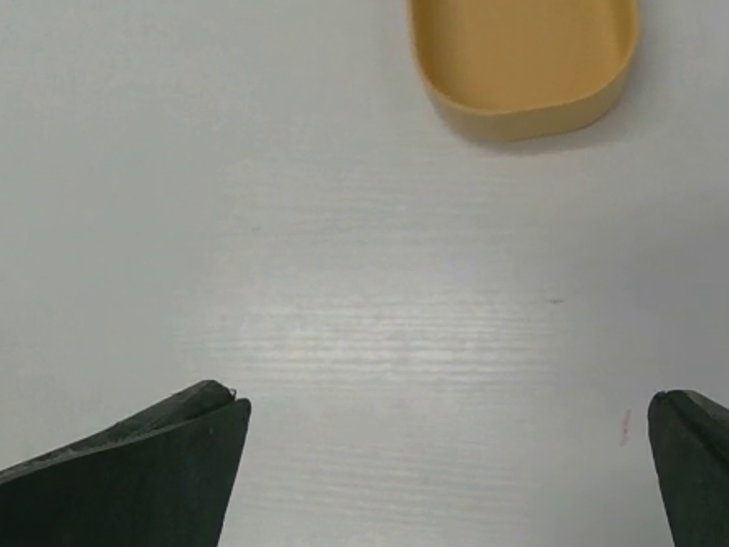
L/R of the orange tray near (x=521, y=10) w.r.t. gripper = right
the orange tray distance along gripper axis = 10 inches
